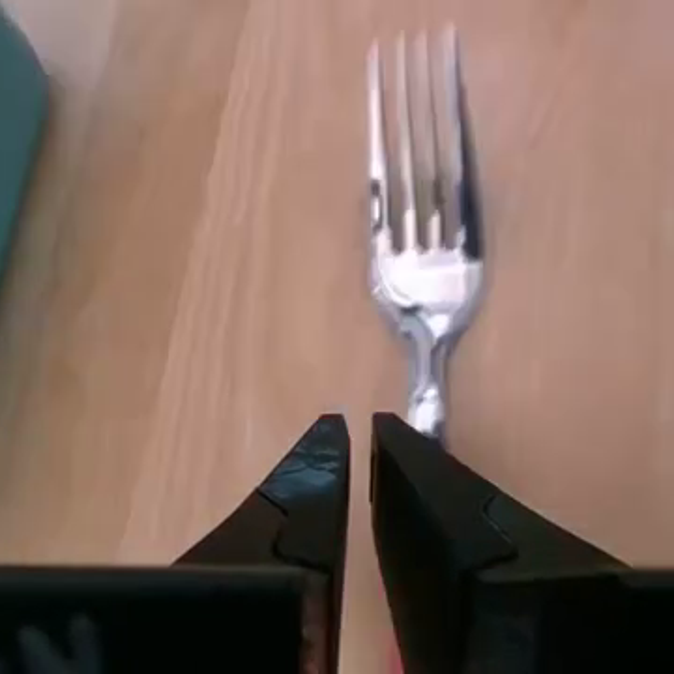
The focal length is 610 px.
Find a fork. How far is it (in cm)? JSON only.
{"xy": [427, 270], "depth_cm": 14.6}
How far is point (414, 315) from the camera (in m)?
0.144
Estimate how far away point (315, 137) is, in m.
0.168
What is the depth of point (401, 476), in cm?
8.0
